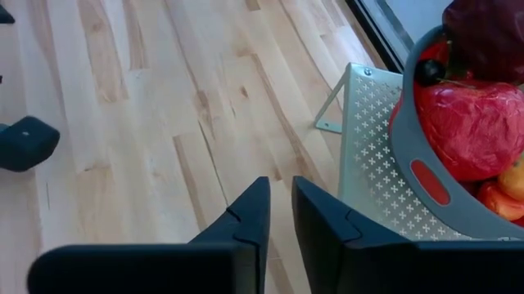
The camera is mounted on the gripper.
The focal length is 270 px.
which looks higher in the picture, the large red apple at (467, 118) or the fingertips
The large red apple at (467, 118) is higher in the picture.
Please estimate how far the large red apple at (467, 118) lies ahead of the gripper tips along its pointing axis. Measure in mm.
Approximately 76mm.
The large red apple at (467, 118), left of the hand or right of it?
From what I can see, right.
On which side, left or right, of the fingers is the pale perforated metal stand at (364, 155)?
Confirmed: right.
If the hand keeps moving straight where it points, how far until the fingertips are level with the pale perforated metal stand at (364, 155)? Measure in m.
Looks like 0.153m.
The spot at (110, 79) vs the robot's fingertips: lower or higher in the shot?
The spot at (110, 79) is higher in the shot.
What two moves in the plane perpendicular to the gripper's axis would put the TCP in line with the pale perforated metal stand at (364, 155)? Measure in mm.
Shift 94mm to the right and 48mm down.
